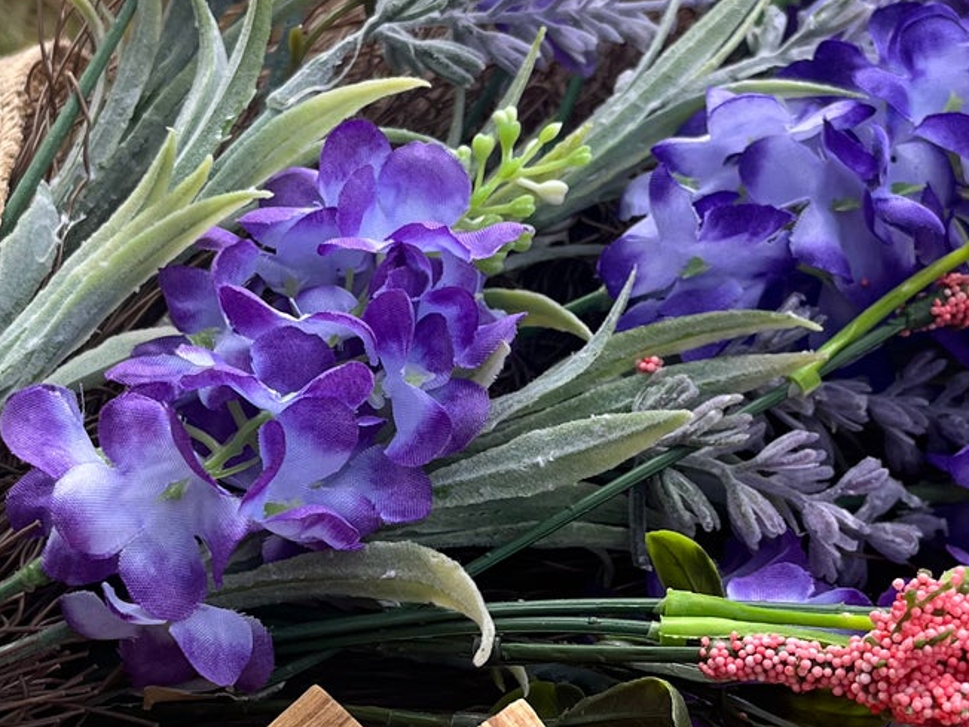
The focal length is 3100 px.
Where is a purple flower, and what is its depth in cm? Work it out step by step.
Position in the image: (272, 406)
Edge pixels: (78, 623), (467, 177)
Size in the image = √((467 - 78)² + (623 - 177)²) = 592 px
True size ≈ 6.4 cm
Depth = focal length · true size / size in the image = 3100 · 6.4 / 592 = 33.5 cm
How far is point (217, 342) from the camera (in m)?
0.34
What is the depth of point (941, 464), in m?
0.37
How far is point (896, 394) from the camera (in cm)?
37.5
